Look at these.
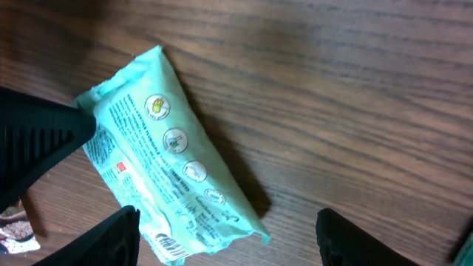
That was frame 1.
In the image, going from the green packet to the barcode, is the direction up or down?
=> down
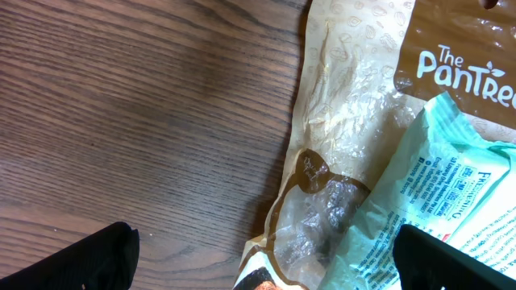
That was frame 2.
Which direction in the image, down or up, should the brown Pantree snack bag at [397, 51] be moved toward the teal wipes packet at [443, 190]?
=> down
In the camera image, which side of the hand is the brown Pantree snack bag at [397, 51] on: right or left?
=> right
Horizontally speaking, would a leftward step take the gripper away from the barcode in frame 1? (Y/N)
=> N
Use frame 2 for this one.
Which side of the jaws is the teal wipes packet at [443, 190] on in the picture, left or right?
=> right
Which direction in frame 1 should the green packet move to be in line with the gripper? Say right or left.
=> right
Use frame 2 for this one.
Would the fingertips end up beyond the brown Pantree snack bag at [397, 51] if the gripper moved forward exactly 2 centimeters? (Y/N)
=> N
